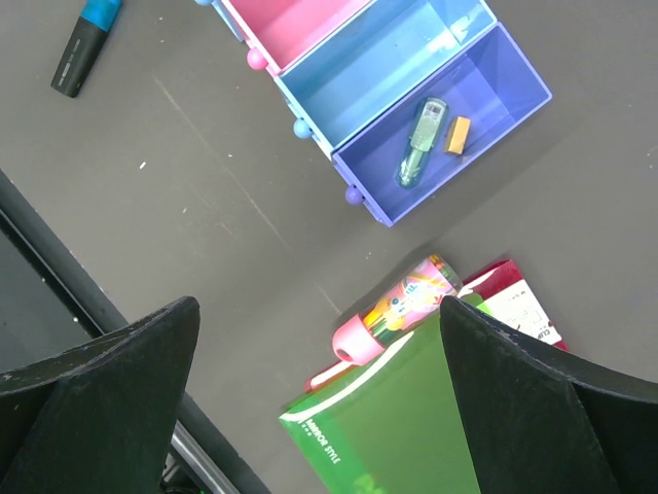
Question: The purple bin at pixel (489,86) sits on which side of the fingers, left or right?
Answer: Right

Question: How far does the hand have to reach forward to get level with the green notebook at pixel (380,431)?
Answer: 0.041 meters

Question: How deep is the blue cap at pixel (97,14) relative to the fingertips, in the gripper's pointing direction?
Answer: 0.333 meters

Question: Moving forward 0.58 meters along where it's aimed, does the hand stay short of the green marker at pixel (433,115)? Return a boolean.
Answer: False

Question: What's the left-right separation from the fingertips to the green notebook at pixel (380,431)?
Answer: 0.057 meters right

Question: Is the blue cap at pixel (97,14) to the gripper's left or to its right?
Answer: Left

Question: gripper pushed 0.4 meters where it points... still short of the purple bin at pixel (489,86)? Return a boolean.
Answer: False

Question: What's the horizontal offset of the green marker at pixel (433,115) from the tool tip in this view?
Answer: 0.101 meters right

